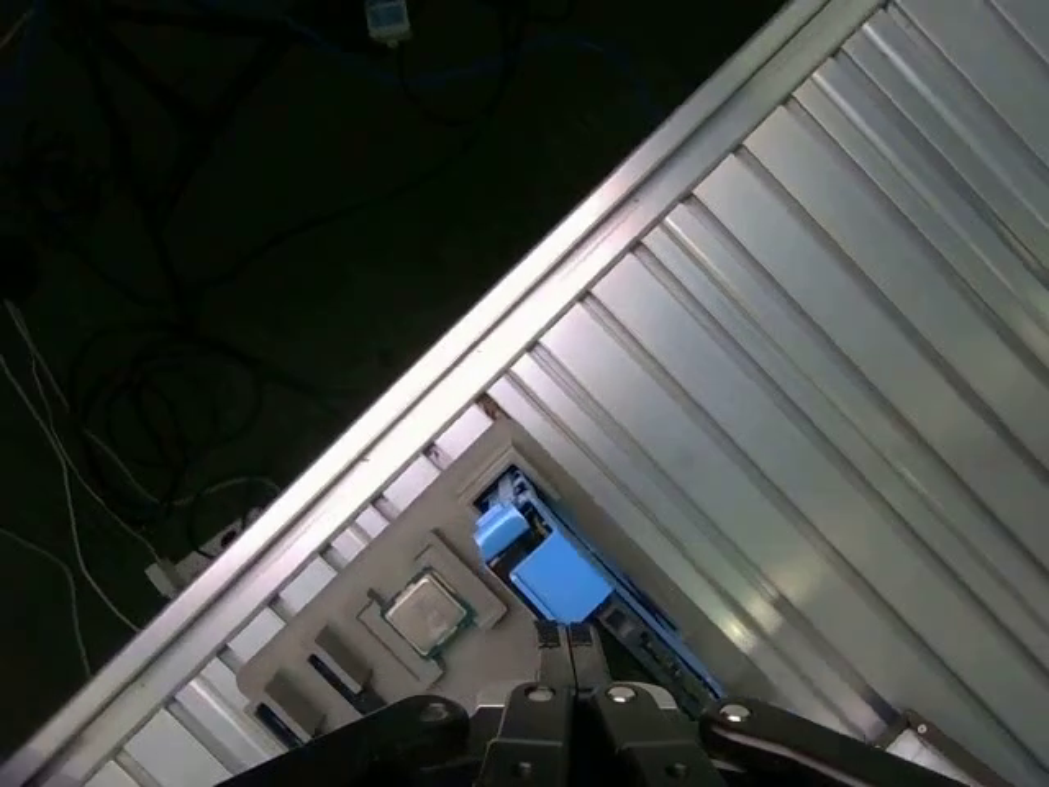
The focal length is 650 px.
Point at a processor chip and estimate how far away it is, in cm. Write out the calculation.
Position in the image: (423, 614)
Edge pixels: (402, 590), (450, 638)
Size in the image = √((450 - 402)² + (638 - 590)²) = 68 px
True size ≈ 3.5 cm
Depth = focal length × true size / size in the image = 650 × 3.5 / 68 = 33.5 cm
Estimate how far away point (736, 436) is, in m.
0.36
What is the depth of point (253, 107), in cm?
115.0
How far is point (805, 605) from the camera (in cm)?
36.3
